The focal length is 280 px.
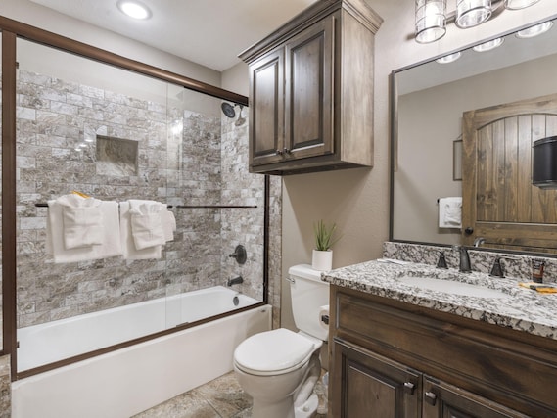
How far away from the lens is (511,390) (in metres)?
0.75

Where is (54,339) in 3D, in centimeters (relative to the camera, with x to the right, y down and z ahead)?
(-160, 93, 208)

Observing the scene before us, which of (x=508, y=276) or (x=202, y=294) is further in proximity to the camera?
(x=202, y=294)

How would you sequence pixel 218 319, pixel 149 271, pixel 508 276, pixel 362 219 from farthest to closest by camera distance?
pixel 149 271, pixel 218 319, pixel 362 219, pixel 508 276

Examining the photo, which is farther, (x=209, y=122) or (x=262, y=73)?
(x=209, y=122)

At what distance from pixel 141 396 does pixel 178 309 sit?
0.68 metres

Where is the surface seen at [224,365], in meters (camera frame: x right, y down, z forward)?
(-0.40, 1.17, 2.14)

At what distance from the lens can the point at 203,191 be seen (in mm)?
2804

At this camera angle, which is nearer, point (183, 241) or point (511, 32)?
point (511, 32)

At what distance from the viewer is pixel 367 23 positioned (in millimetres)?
1583

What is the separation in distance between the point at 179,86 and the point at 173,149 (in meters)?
0.72

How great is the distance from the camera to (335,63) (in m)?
1.44

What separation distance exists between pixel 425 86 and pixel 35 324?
9.87ft

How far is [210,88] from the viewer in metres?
2.18

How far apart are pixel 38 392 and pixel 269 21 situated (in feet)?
8.78

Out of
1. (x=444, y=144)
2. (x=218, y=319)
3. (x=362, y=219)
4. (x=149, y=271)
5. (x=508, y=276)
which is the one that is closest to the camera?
(x=508, y=276)

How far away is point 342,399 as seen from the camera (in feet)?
3.76

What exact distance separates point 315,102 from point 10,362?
1.96m

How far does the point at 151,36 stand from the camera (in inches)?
92.7

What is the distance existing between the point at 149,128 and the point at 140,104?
0.70 feet

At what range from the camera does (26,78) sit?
2.05 meters

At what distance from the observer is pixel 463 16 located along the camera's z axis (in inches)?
49.4

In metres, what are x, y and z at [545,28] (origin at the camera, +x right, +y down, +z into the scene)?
(1.11, -0.75, 1.15)
